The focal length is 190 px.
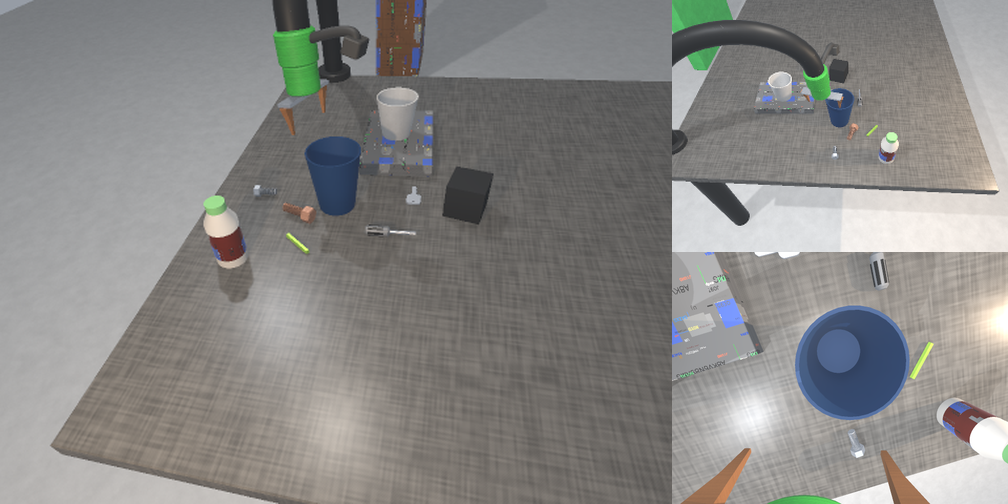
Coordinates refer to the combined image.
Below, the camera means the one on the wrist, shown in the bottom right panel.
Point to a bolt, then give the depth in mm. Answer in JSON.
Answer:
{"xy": [856, 446], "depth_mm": 275}

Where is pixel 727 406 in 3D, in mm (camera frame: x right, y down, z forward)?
(-152, 38, 252)

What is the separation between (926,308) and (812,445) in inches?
9.99

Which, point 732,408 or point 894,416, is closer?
point 732,408

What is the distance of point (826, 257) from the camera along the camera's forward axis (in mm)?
222

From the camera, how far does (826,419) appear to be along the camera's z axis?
275 millimetres

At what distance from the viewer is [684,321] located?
197 mm

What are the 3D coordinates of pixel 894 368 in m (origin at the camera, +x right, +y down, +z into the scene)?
(0.049, -0.009, 0.167)

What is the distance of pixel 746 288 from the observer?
0.721ft

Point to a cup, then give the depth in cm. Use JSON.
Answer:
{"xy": [852, 362], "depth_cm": 25.4}

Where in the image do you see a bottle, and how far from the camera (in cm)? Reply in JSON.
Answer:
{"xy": [975, 428], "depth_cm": 22.6}

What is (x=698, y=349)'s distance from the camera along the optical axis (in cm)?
20.5

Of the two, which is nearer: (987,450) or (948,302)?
(987,450)

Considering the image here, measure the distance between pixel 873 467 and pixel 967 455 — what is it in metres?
0.17

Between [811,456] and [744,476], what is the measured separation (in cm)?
10.4

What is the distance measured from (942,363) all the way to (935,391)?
0.04 meters

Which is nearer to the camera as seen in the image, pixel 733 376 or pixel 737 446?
pixel 733 376

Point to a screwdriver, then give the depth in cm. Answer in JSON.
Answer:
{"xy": [879, 271], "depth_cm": 21.7}

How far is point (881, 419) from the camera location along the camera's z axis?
286mm

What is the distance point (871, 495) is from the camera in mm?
1274

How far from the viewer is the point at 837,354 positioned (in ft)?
0.81
